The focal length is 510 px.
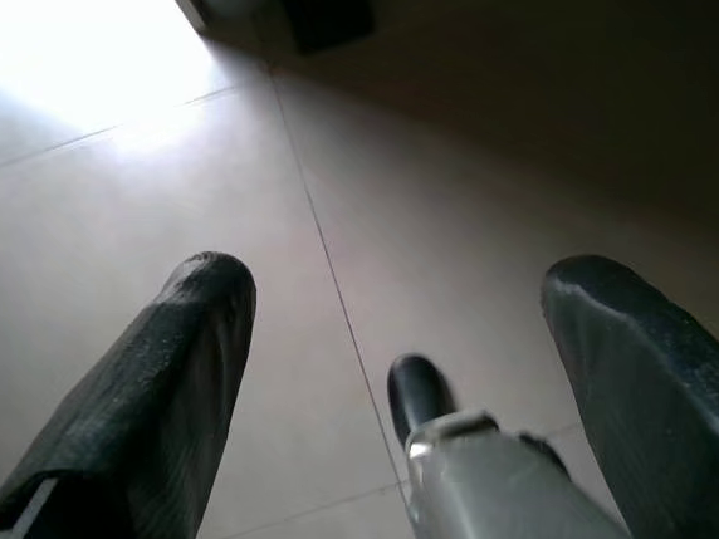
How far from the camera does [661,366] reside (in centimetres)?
6.5

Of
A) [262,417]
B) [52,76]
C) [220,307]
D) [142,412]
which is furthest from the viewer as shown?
[52,76]

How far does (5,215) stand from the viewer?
0.729 m

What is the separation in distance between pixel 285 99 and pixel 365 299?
0.297 meters

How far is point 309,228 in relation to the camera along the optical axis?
0.681m

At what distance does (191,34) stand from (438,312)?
0.522 meters

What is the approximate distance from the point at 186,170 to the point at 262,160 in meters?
0.105

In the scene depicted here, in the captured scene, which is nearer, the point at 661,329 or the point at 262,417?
the point at 661,329

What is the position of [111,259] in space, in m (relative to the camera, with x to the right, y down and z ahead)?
(-0.335, -0.013, 0.699)

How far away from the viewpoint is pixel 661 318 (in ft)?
0.230

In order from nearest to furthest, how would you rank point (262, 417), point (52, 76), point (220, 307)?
1. point (220, 307)
2. point (262, 417)
3. point (52, 76)

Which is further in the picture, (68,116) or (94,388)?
(68,116)

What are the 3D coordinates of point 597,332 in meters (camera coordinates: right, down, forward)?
(0.037, 0.010, 0.080)

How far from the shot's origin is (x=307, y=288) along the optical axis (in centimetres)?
66.9

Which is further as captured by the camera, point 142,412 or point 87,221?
point 87,221

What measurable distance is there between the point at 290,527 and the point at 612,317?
643 mm

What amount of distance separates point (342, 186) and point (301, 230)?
8.1cm

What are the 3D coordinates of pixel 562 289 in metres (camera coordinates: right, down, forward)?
(0.036, 0.004, 0.090)

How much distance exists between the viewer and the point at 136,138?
2.371 feet

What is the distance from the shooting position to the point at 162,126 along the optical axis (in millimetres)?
721

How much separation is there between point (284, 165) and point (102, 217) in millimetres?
262

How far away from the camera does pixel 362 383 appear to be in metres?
0.646

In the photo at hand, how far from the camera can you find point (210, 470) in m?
0.078
